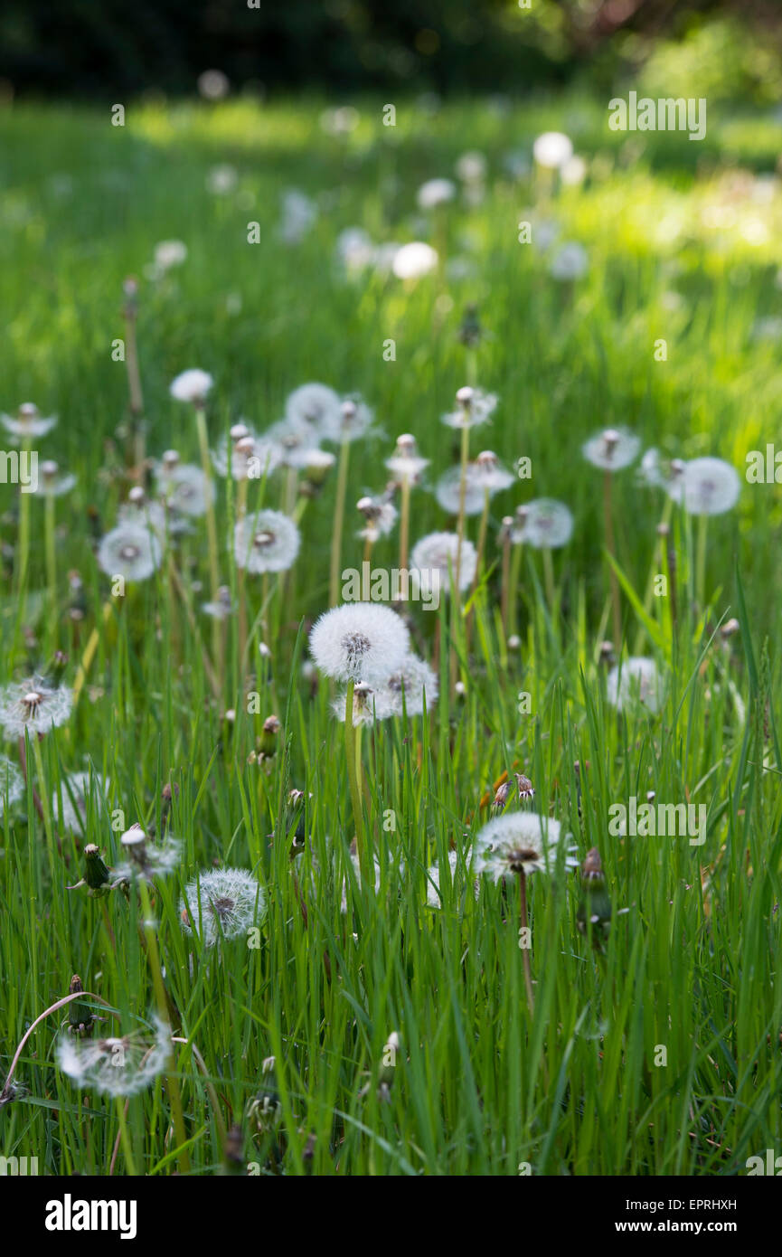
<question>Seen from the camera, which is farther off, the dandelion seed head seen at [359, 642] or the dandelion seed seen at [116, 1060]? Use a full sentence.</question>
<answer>Seen from the camera, of the dandelion seed head seen at [359, 642] and the dandelion seed seen at [116, 1060] the further one is the dandelion seed head.</answer>
